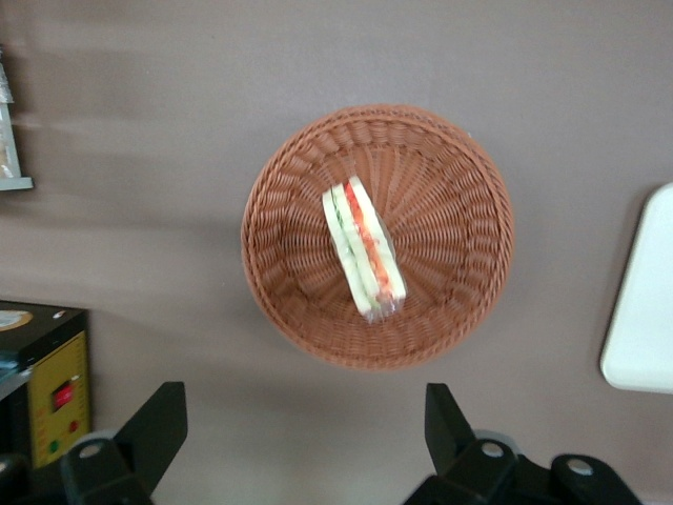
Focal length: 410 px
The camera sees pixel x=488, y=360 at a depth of 53.5 centimeters.
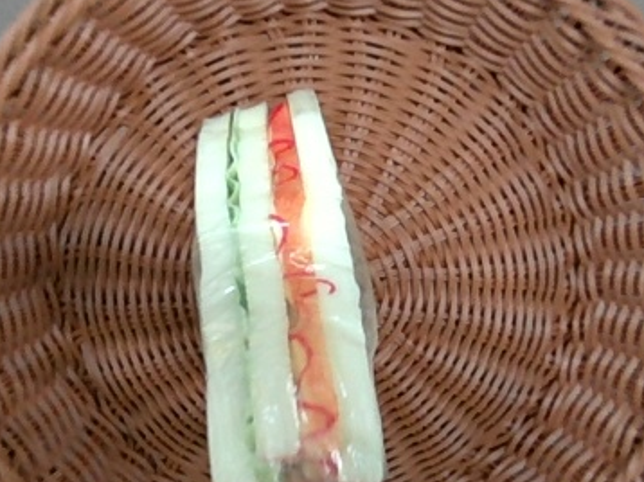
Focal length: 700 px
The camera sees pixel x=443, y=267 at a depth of 29.5 centimeters.
